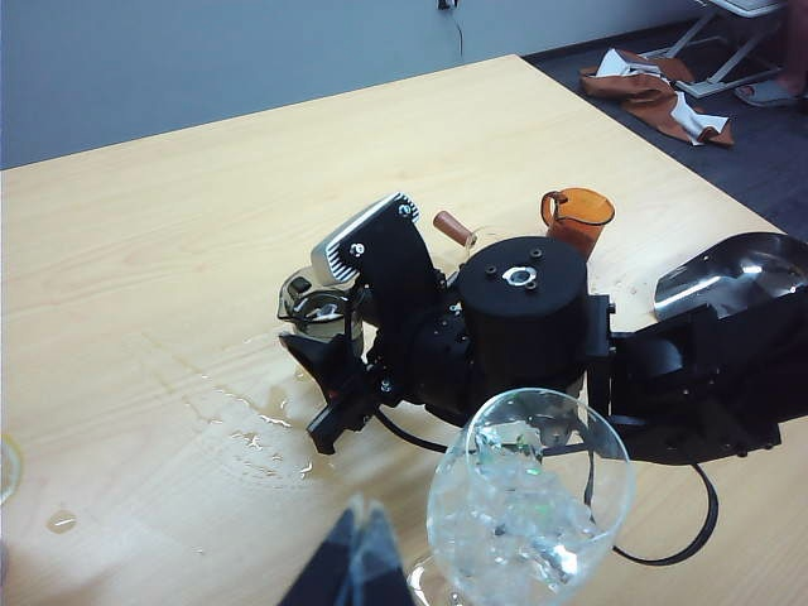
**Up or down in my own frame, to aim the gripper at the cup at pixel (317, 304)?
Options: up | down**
down

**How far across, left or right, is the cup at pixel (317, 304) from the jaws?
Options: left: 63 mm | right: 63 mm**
left: 63 mm

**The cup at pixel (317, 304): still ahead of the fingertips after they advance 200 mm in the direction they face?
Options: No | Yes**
Yes

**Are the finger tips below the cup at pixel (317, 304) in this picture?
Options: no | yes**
yes

